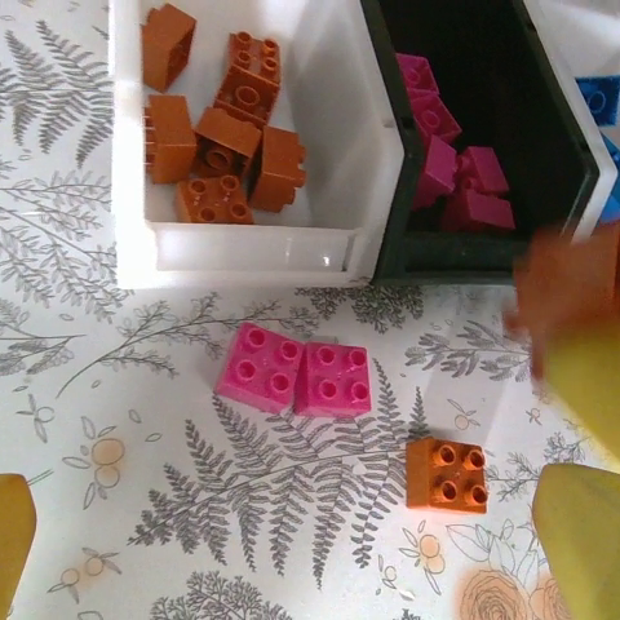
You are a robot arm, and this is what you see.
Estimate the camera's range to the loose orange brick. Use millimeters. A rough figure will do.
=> 234
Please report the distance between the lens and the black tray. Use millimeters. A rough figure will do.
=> 266
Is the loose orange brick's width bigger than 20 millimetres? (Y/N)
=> Y
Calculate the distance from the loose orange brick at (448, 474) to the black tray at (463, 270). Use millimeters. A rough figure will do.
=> 105
